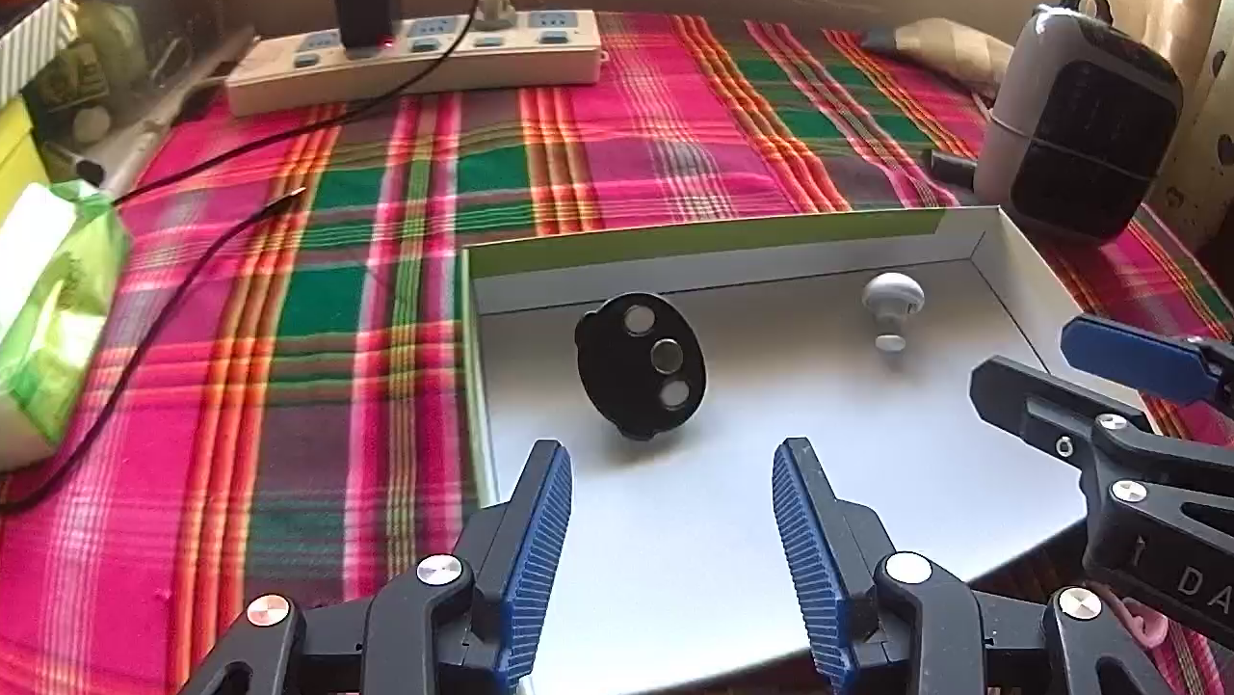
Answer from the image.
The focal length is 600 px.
Query: The power strip and the white mushroom-shaped knob: which of them is farther from the lens?
Result: My answer is the power strip.
Query: check: width of the black oval disc < 2.4 cm? True or false?
Result: false
Query: Depth reading at the black oval disc?
Result: The black oval disc sits about 18.5 cm away.
